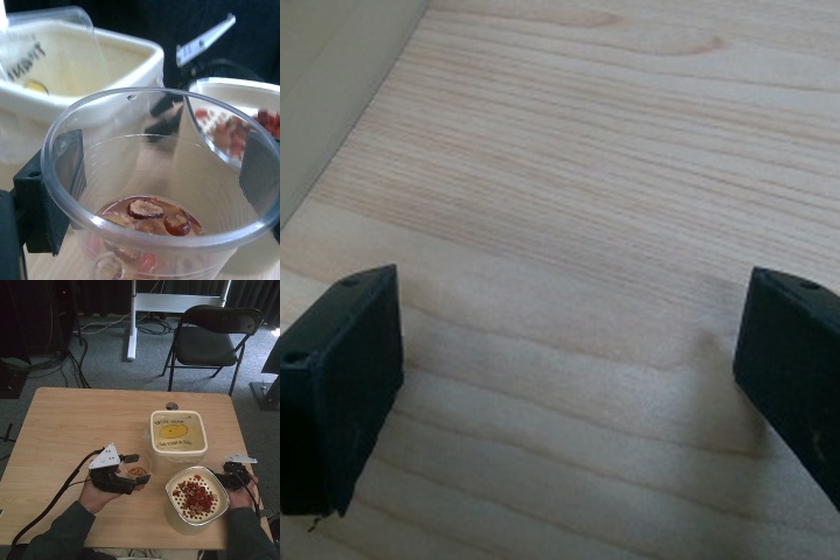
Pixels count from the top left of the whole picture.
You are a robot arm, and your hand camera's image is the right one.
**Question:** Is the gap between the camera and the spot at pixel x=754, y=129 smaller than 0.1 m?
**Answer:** Nope.

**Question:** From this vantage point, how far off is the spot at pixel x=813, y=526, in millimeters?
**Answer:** About 92 mm.

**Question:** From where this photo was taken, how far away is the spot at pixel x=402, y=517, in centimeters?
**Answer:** About 8.8 cm.

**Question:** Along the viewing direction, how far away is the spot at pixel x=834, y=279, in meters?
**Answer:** About 0.118 m.

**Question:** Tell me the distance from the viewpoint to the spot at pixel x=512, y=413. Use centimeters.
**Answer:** About 9.9 cm.

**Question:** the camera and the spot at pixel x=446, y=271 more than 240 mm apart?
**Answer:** Nope.

